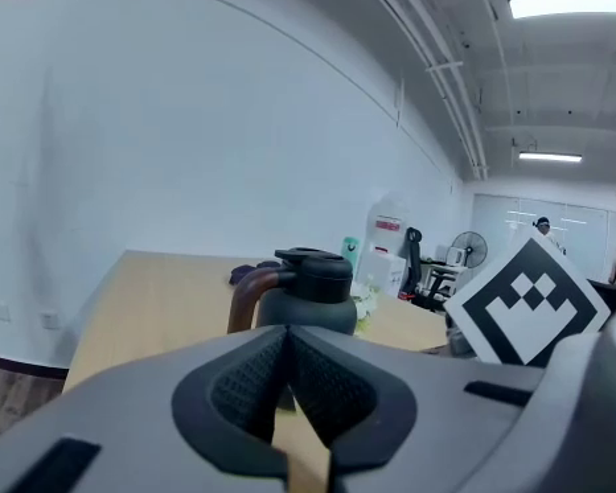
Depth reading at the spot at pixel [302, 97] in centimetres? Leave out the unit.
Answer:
108.9
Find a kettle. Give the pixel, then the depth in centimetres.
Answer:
[307, 294], 23.6 cm
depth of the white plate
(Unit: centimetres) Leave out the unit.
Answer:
not in view
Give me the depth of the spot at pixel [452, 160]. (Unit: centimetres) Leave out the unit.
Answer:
328.1
